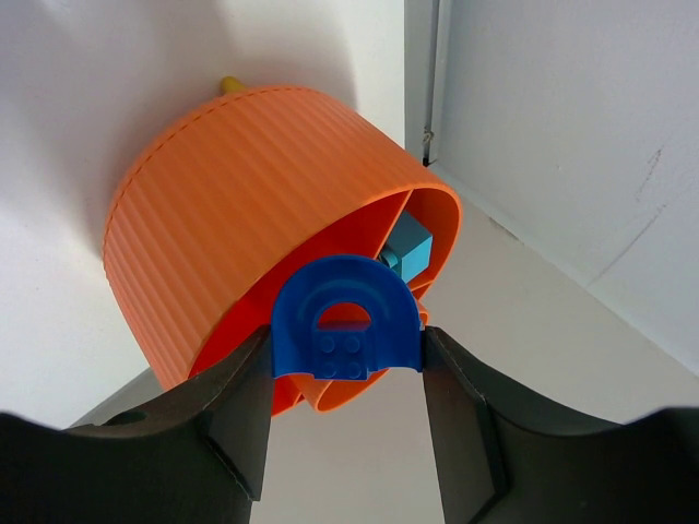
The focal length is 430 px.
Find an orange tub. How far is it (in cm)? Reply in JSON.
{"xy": [270, 180], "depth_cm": 13.7}
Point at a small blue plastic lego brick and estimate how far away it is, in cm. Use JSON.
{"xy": [406, 251], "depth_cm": 19.7}
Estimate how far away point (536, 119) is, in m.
0.288
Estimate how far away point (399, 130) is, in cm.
29.1
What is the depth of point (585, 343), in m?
0.339
